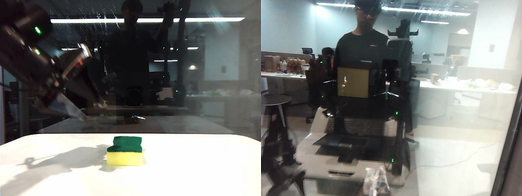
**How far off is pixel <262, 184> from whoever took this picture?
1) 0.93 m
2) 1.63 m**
1

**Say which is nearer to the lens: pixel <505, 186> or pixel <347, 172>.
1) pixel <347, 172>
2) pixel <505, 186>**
2

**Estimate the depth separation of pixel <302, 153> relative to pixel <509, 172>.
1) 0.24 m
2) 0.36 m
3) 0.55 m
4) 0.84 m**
4

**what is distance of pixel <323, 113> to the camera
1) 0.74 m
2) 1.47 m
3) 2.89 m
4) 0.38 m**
2

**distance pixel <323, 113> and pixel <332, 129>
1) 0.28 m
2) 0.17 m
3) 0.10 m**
2

